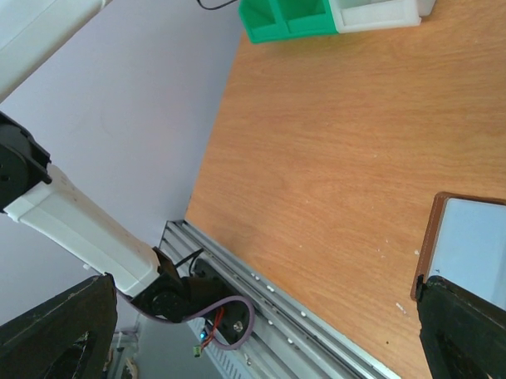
Relative to the hand, does the white plastic bin seen at x=386, y=4 fall on the left or right? Tell me briefly.
Answer:
The answer is right.
If the end effector travels 60 centimetres straight along where it's pointed, does it stop short of the white plastic bin seen at x=386, y=4? Write 1 for yes and 0 for no.
Answer:
0
Homework: in the wrist camera image, how far above or below the gripper axis is the white plastic bin seen at x=386, y=4? Tell me briefly.
Answer:
About 8.8 centimetres up.
